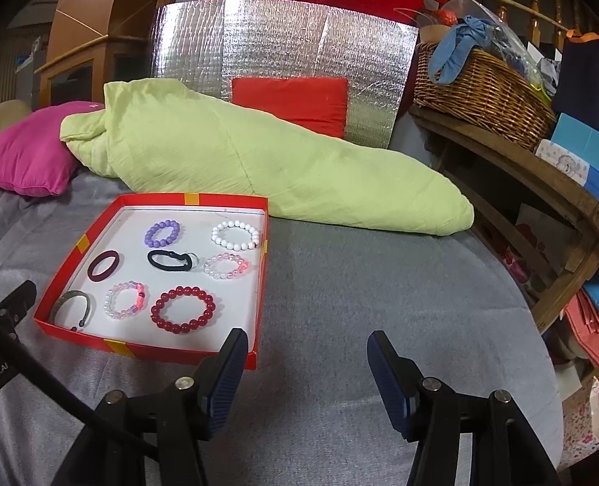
measured distance point [292, 185] to point [125, 359] (centimeters):
33.0
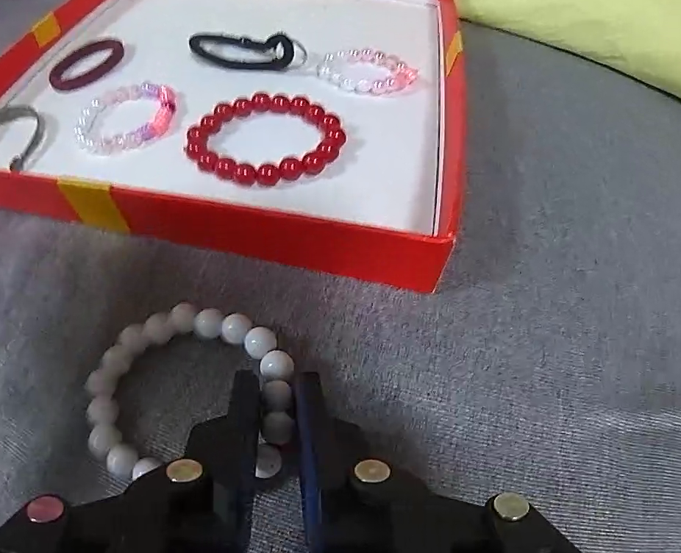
measured distance point [205, 267] to point [143, 454] (centimeters):
7.0
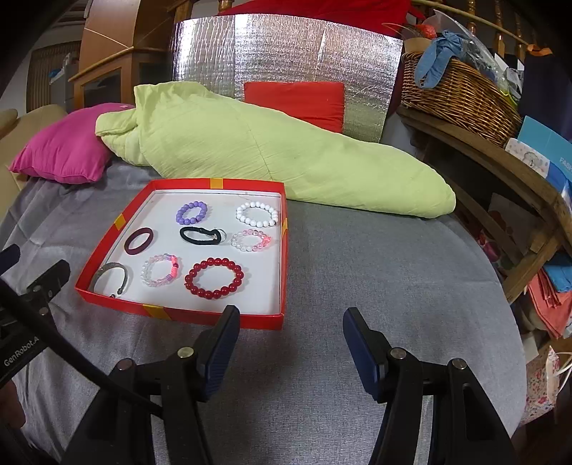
measured distance point [432, 215] to point [422, 270] (centimeters):
18.1
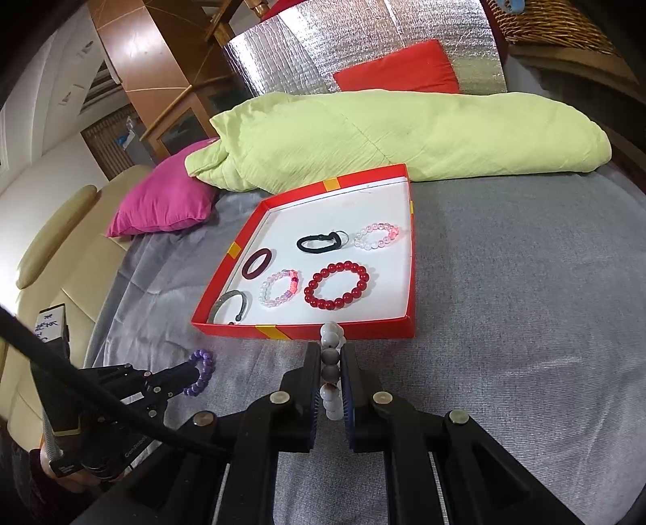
measured distance point [338, 232] to point [178, 219] (centimeters):
45.8
